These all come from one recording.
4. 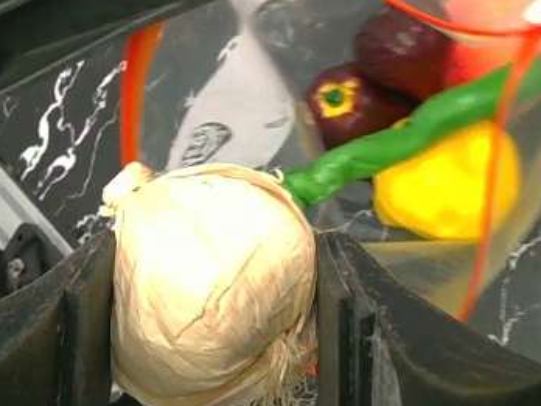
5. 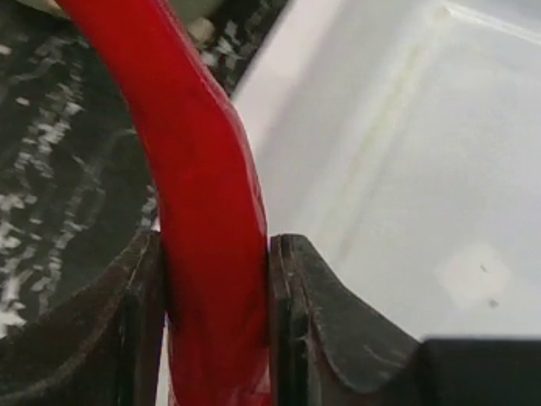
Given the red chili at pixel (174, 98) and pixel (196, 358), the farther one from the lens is pixel (196, 358).
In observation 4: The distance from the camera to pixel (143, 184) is 14.2 centimeters.
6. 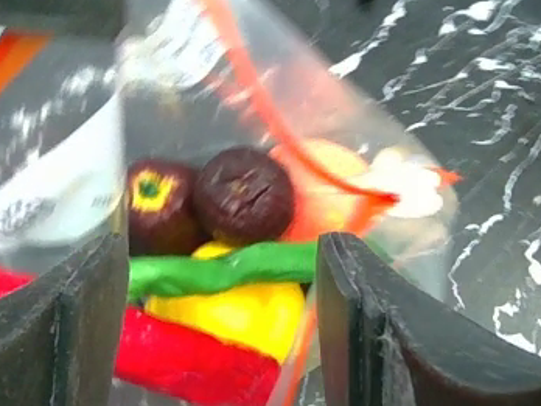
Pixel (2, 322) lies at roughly 9.1 centimeters from the camera.
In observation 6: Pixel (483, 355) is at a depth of 7.9 centimeters.
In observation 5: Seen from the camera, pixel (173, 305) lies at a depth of 13.5 centimeters.
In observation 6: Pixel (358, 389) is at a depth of 10.4 centimeters.
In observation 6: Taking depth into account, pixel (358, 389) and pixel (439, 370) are 3.6 centimeters apart.
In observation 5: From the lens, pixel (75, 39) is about 48.5 centimeters away.
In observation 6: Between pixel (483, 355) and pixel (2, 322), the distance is 6.2 centimeters.
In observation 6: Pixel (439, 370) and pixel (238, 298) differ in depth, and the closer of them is pixel (439, 370).
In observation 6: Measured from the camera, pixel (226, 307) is 30.9 centimeters away.
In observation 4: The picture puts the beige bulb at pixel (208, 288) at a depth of 11.9 centimeters.
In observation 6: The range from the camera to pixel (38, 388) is 8.9 centimeters.
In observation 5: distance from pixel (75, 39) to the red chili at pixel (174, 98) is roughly 40.1 centimeters
